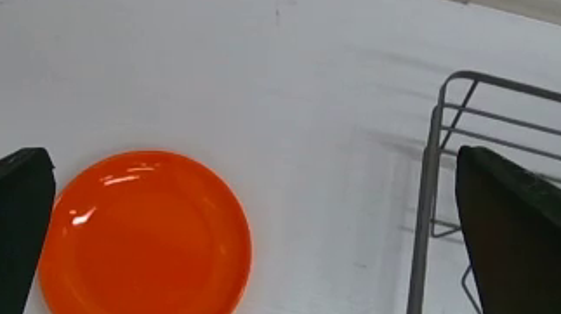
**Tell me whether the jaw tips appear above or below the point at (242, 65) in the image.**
In the image, the jaw tips are below the point at (242, 65).

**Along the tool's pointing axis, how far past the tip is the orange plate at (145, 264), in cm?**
Approx. 13.0 centimetres.

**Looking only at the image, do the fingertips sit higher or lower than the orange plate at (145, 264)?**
The fingertips are higher in the image.

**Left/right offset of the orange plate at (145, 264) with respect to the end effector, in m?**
Roughly 0.089 metres left for the orange plate at (145, 264).

